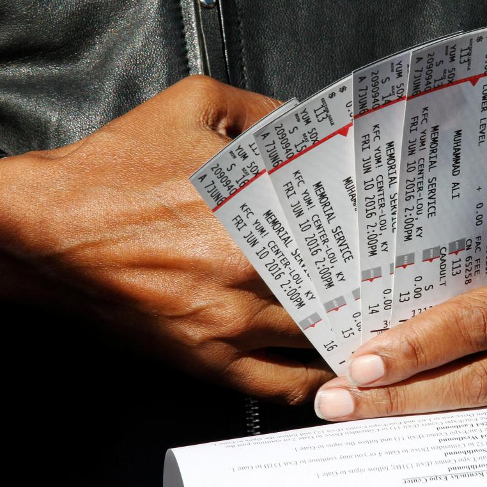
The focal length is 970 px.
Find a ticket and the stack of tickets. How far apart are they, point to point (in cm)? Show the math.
Ticket: at (450, 167), depth ≈ 40.7 cm
Stack of tickets: at (374, 190), depth ≈ 39.7 cm
Gap across the image ≈ 3.4 cm
Depth gap = 40.7 − 39.7 = 1.0 cm
Total distance = √(gap across the image² + depth gap²) = √(3.4² + 1.0²) = 3.5 cm
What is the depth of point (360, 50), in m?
0.545
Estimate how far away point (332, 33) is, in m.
0.537
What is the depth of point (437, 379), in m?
0.428
